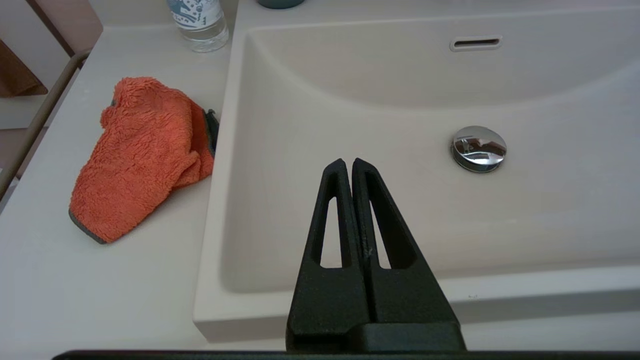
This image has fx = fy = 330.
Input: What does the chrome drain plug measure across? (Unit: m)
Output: 0.07 meters or so.
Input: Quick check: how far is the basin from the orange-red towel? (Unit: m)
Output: Straight line: 0.28 meters.
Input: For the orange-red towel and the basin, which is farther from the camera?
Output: It would be the basin.
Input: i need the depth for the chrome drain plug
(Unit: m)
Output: Approximately 0.42 meters.
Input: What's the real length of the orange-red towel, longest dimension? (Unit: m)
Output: Looks like 0.16 meters.
